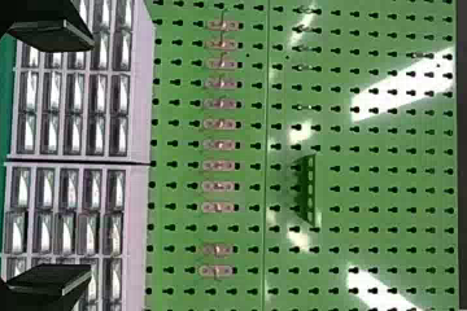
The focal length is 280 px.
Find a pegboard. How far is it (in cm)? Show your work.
Location: (337, 228)
Edges: (152, 155), (455, 155)
Apparent span = 455 − 152 = 303 px
Actual span ≈ 75.7 cm
Depth = focal length × actual span / apparent span = 280 × 75.7 / 303 = 70.0 cm
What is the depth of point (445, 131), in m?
0.706
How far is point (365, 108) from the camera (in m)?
0.696
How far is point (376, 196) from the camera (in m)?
0.688
